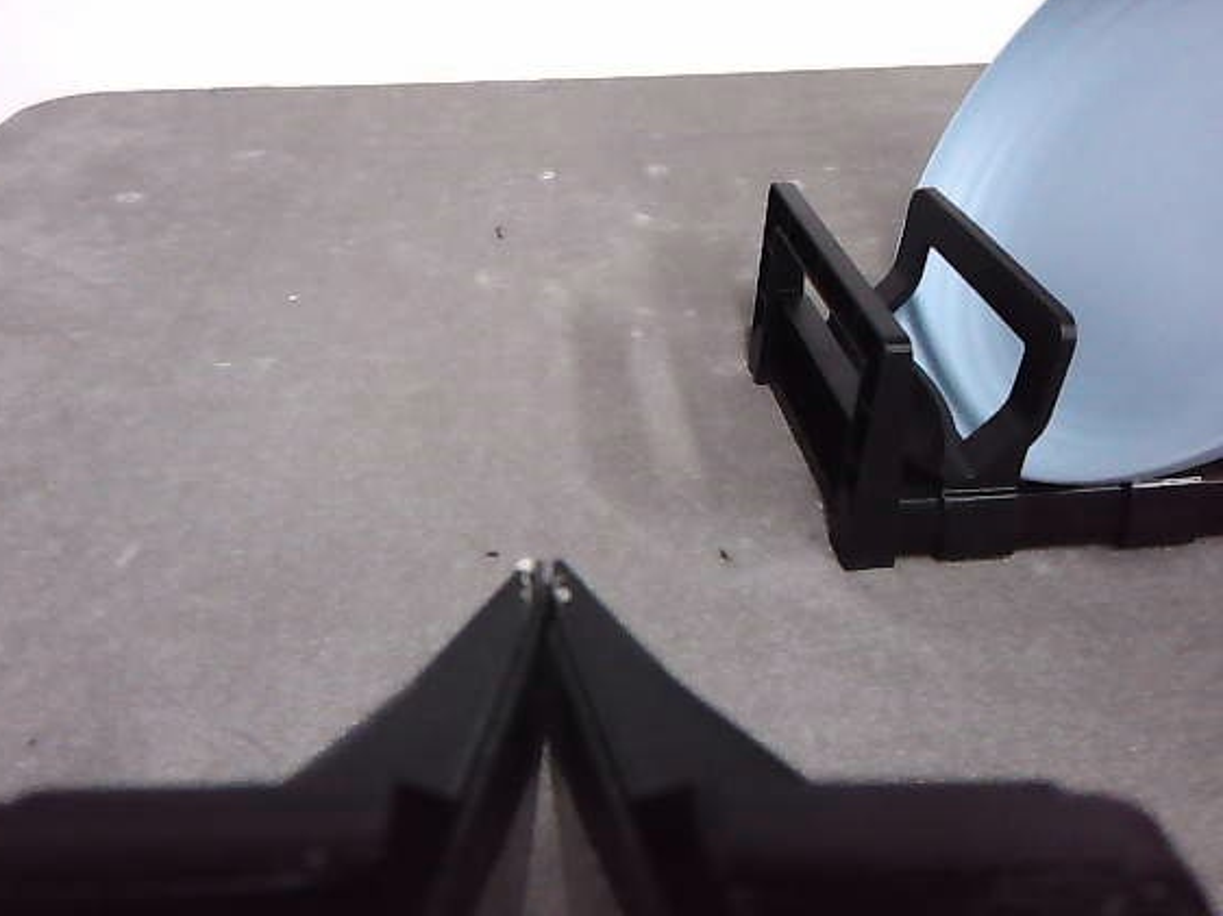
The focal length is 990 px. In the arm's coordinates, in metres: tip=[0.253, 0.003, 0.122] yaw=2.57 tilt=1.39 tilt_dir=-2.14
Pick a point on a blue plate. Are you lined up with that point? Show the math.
Blue plate: pixel (1117, 242)
Going straight down, the gripper lands: below the picture
Error right in the picture: about 0.192 m
Error up in the picture: about 0.210 m
Picture right, in the arm's axes = (cos(yaw), sin(yaw)) = (cos(2.57), sin(2.57)) = (-0.841, 0.541)
Picture up, in the arm's axes = (-sin(yaw), cos(yaw)) = (-0.541, -0.841)
Move = error right * picture right + error up * picture up = 0.192 * (-0.841, 0.541) + 0.210 * (-0.541, -0.841) = (-0.275, -0.073) m
Goal = tip + move = (0.253, 0.003) + (-0.275, -0.073) = (-0.022, -0.070) m
Distance to move = sqrt((-0.275)^2 + (-0.073)^2) = 0.285 m
Lined up (within 0.02 m)? 0.285 >= 0.02, so no
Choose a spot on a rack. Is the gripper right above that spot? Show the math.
Rack: pixel (878, 416)
Going straight down, the gripper lands: below the picture
Error right in the picture: about 0.093 m
Error up in the picture: about 0.133 m
Picture right, in the arm's axes = (cos(yaw), sin(yaw)) = (cos(2.57), sin(2.57)) = (-0.841, 0.541)
Picture up, in the arm's axes = (-sin(yaw), cos(yaw)) = (-0.541, -0.841)
Move = error right * picture right + error up * picture up = 0.093 * (-0.841, 0.541) + 0.133 * (-0.541, -0.841) = (-0.150, -0.062) m
Goal = tip + move = (0.253, 0.003) + (-0.150, -0.062) = (0.103, -0.059) m
Distance to move = sqrt((-0.150)^2 + (-0.062)^2) = 0.162 m
Lined up (within 0.02 m)? 0.162 >= 0.02, so no
